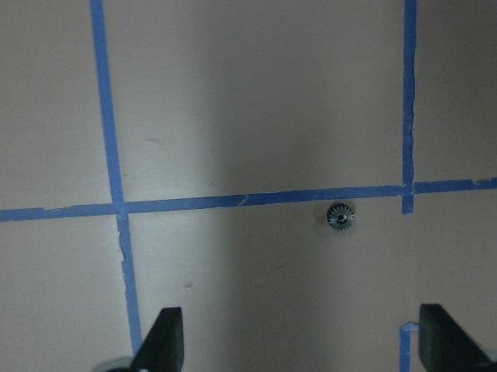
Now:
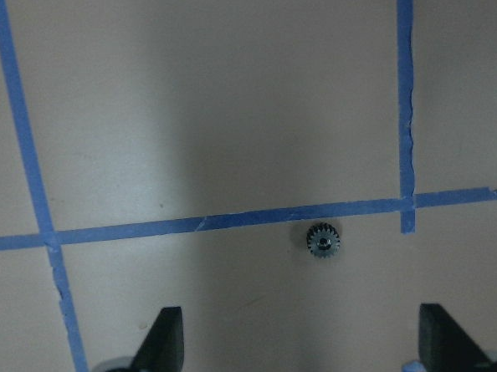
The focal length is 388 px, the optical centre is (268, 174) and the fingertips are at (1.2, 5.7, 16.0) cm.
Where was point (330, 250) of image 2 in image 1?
[346, 224]
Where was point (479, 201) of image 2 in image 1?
[464, 190]
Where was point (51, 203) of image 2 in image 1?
[124, 179]
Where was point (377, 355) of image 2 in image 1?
[380, 316]
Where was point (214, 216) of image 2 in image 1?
[254, 194]
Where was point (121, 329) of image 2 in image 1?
[170, 288]
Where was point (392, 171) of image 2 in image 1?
[396, 164]
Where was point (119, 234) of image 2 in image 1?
[176, 206]
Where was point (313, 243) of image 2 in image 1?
[332, 217]
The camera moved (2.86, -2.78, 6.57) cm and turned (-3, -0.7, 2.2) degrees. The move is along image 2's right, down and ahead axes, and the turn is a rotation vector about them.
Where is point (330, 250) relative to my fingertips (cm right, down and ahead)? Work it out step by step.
Same point in image 1: (346, 224)
Lens distortion: small
With the camera's turn undone = (346, 224) rotated by (3, 0.7, -2.2) degrees = (352, 200)
Shift in y = 200 − 250 = -50 px
Pixels from centre = 200 − 174 = 26 px
Depth = (focal length × move down − pixels from centre × move ahead) / shift = (388 × (-2.78) − 26 × 6.57) / (-50) = (-1078.64 − 170.82) / (-50) = -1249.46 / (-50) = 25.0 cm
Right of the camera = (x − centre x) × depth / focal length = (330 − 268) × 25.0 / 388 = 4.0 cm
Down from the camera = (y − centre y) × depth / focal length = (250 − 174) × 25.0 / 388 = 4.9 cm
Offset = (right, down, depth) − fingertips = (4.0, 4.9, 25.0) − (1.2, 5.7, 16.0) = (2.8, -0.8, 9.0) cm
Is that point where the fingertips would close? no
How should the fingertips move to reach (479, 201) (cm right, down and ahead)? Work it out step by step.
Same point in image 1: (464, 190)
Lens distortion: small
With the camera's turn undone = (464, 190) rotated by (3, 0.7, -2.2) degrees = (470, 162)
Shift in y = 162 − 201 = -39 px
Pixels from centre = 162 − 174 = -12 px
Depth = (focal length × move down − pixels from centre × move ahead) / shift = (388 × (-2.78) − (-12) × 6.57) / (-39) = (-1078.64 − (-78.84)) / (-39) = -999.8 / (-39) = 25.6 cm
Right of the camera = (x − centre x) × depth / focal length = (479 − 268) × 25.6 / 388 = 13.9 cm
Down from the camera = (y − centre y) × depth / focal length = (201 − 174) × 25.6 / 388 = 1.8 cm
Offset = (right, down, depth) − fingertips = (13.9, 1.8, 25.6) − (1.2, 5.7, 16.0) = (12.7, -3.9, 9.6) cm
Is that point where the fingertips would close? no
